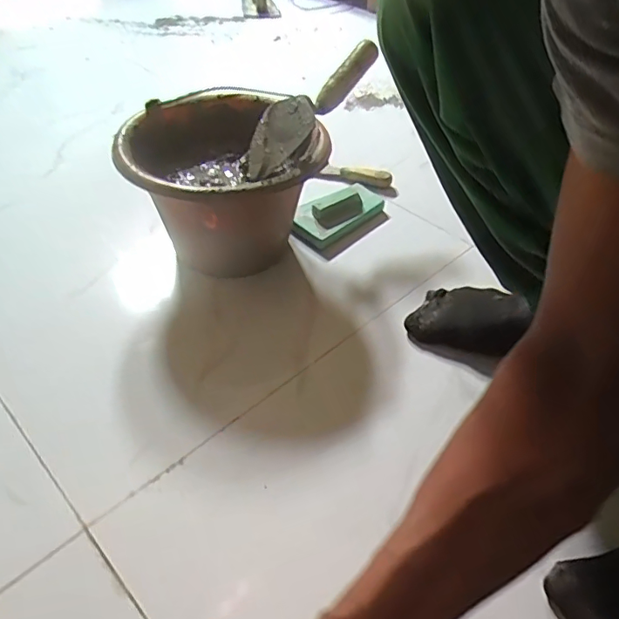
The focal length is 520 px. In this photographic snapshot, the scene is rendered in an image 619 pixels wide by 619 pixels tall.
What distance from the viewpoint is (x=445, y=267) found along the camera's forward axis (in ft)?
2.362

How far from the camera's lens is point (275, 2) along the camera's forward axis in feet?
5.737

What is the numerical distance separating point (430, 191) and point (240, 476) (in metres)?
0.563

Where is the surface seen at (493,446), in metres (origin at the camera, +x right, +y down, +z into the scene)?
(0.109, 0.081, 0.309)

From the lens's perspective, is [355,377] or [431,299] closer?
[355,377]

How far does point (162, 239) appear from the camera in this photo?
3.530 feet

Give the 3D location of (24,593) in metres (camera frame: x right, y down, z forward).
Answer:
(-0.229, 0.228, 0.420)

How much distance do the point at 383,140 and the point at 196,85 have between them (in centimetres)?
89.0

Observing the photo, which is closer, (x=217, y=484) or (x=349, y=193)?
(x=217, y=484)

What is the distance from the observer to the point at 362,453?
506mm

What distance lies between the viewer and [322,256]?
28.10 inches

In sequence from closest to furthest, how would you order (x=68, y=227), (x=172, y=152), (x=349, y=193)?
(x=172, y=152) → (x=349, y=193) → (x=68, y=227)

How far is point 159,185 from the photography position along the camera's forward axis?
1.788 ft

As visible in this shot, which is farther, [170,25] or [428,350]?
[170,25]

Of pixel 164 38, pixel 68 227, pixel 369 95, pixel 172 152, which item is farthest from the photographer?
pixel 164 38

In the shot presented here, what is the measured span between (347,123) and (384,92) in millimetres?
216

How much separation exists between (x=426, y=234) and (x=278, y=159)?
24.8 cm

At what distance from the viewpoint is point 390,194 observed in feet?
2.735

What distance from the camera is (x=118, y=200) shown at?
935 millimetres

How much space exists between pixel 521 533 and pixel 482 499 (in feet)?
0.096

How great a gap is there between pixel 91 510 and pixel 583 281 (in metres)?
0.428

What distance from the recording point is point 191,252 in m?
0.658

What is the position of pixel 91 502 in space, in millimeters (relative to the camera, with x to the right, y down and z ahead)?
(-193, 171, 463)
